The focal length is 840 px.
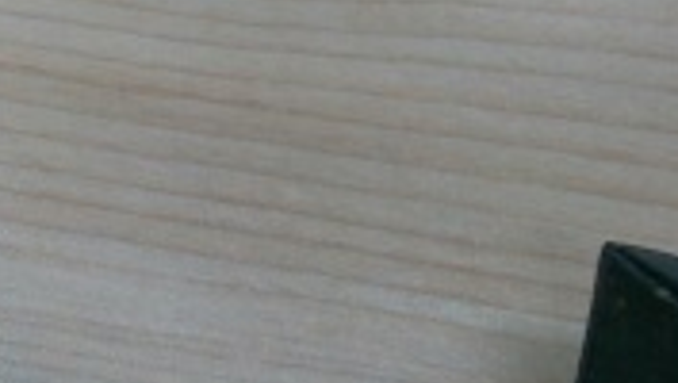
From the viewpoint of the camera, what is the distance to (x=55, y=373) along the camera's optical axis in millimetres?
96

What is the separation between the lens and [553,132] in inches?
5.03

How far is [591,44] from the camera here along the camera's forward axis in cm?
13.8

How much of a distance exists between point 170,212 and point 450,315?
0.125 feet

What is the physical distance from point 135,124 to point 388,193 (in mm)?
36

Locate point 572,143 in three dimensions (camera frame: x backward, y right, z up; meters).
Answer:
(-0.127, 0.031, 0.006)

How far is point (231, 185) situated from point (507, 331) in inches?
1.56

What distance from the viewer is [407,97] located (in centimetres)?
12.7

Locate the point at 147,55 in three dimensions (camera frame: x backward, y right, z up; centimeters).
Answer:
(-12.3, -2.9, 2.0)

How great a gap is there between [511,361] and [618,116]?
0.141ft

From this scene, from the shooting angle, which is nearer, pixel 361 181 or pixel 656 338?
pixel 656 338

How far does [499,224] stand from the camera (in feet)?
0.39

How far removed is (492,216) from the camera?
118 millimetres

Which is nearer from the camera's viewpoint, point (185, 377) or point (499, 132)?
point (185, 377)

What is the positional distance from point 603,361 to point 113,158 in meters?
0.07

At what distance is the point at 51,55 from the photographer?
120 millimetres

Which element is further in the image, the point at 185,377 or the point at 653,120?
the point at 653,120

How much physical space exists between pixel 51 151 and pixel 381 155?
0.05 metres

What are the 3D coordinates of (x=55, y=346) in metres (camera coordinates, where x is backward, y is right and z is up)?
(-0.097, -0.035, -0.019)

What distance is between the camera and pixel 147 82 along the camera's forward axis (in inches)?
4.73

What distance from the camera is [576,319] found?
0.11 meters
